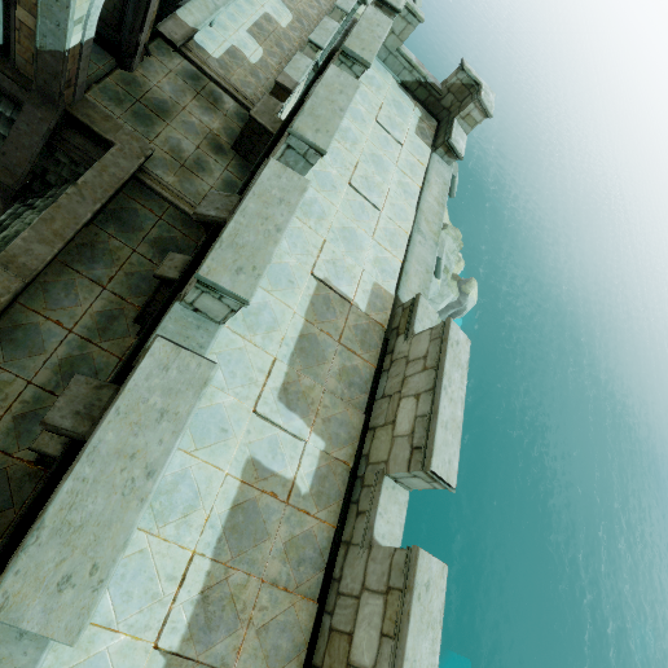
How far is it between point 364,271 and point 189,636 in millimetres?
5898

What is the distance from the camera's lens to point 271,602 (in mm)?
4801

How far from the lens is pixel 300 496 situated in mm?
5487

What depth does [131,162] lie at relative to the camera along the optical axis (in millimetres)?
10059

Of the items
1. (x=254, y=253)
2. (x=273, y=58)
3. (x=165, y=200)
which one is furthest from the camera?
(x=273, y=58)

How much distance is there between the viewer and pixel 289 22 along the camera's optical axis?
18.0 metres

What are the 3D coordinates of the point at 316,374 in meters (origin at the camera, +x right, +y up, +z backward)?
(-0.28, -0.61, -6.30)

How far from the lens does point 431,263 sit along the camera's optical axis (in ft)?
29.9

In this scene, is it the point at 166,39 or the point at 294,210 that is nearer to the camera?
the point at 294,210

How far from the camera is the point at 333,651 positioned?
4.69 m

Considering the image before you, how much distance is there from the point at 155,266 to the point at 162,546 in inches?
302

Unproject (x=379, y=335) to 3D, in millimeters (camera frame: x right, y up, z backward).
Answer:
(796, -26, -7433)

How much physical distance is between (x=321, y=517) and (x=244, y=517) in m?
1.13

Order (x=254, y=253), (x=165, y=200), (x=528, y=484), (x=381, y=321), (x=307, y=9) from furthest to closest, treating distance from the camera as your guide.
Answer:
(x=528, y=484) > (x=307, y=9) > (x=165, y=200) > (x=381, y=321) > (x=254, y=253)

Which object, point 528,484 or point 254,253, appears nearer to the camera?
point 254,253

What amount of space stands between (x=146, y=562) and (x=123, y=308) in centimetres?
675

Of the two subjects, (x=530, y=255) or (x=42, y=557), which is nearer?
(x=42, y=557)

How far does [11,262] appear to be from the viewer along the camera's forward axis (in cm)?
774

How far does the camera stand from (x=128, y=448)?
3.23 metres

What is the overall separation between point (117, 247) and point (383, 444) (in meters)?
8.05

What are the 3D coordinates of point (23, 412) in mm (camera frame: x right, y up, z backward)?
(-6006, -1510, -7657)

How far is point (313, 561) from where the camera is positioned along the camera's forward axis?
5322 mm

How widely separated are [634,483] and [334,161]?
91.7m
